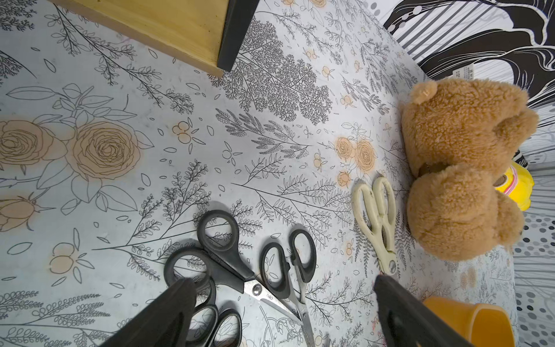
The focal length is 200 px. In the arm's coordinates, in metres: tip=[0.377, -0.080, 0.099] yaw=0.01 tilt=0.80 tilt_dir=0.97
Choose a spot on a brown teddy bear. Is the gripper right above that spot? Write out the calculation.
Brown teddy bear: pixel (467, 122)
Going straight down, the gripper lands at: (230, 253)
Gap right in the image ≈ 0.273 m
Gap up in the image ≈ 0.134 m
Image right, in the arm's axes = (cos(yaw), sin(yaw)) = (cos(0.01), sin(0.01)) = (1.000, 0.010)
Image up, in the arm's axes = (-sin(yaw), cos(yaw)) = (-0.010, 1.000)
Move = gap right × image right + gap up × image up = 0.273 × (1.000, 0.010) + 0.134 × (-0.010, 1.000) = (0.272, 0.137) m
Goal = tip + move = (0.377, -0.080) + (0.272, 0.137) = (0.649, 0.057) m
Length of the move = √(0.272² + 0.137²) = 0.305 m
Lined up (within 0.02 m)? 0.305 ≥ 0.02, so no
